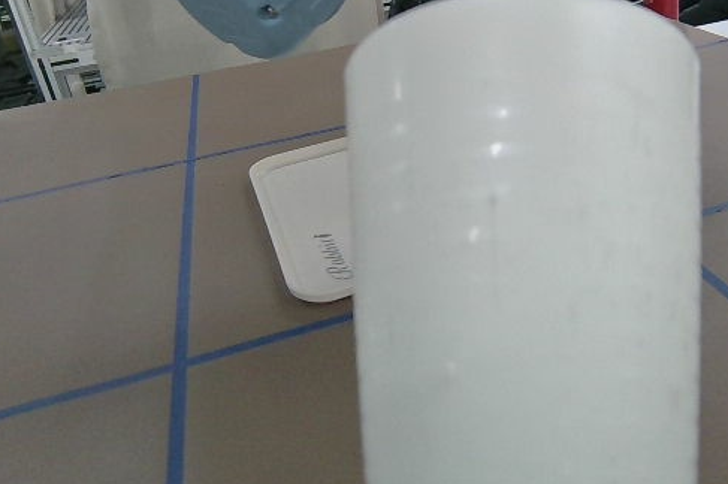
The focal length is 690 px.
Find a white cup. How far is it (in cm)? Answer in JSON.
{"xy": [525, 120], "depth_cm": 14.2}
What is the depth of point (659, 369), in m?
0.145
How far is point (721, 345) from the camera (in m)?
0.468
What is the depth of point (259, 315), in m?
0.555
